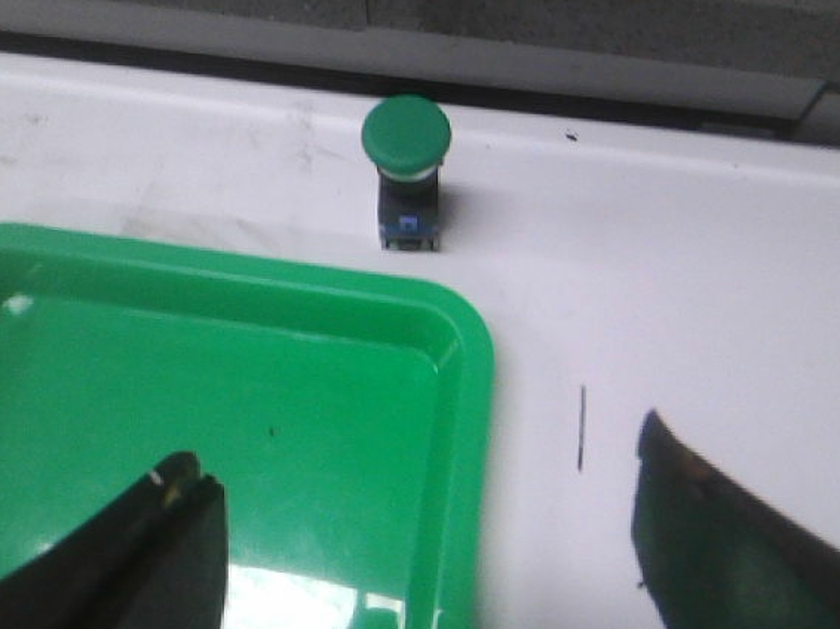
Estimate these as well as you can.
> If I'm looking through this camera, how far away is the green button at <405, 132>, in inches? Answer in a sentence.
The green button at <405, 132> appears at a camera distance of 12.0 in.
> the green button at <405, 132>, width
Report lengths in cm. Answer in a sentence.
A gripper closing on the green button at <405, 132> needs an opening of about 3.7 cm.
